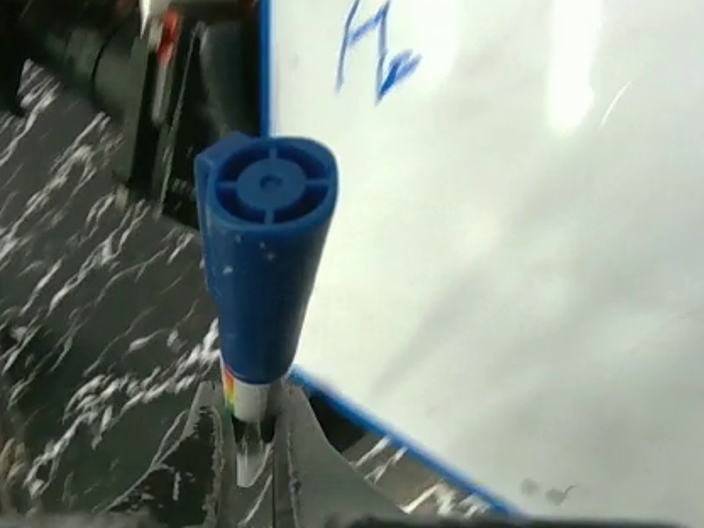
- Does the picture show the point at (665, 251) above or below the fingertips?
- The point at (665, 251) appears above the fingertips in the picture.
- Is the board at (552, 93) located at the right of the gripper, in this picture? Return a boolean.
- true
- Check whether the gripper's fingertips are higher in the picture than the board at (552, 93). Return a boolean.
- False.
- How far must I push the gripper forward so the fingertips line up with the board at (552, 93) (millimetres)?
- Around 89 mm forward.
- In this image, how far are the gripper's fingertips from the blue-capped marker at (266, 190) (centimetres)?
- Looks like 9.5 cm.
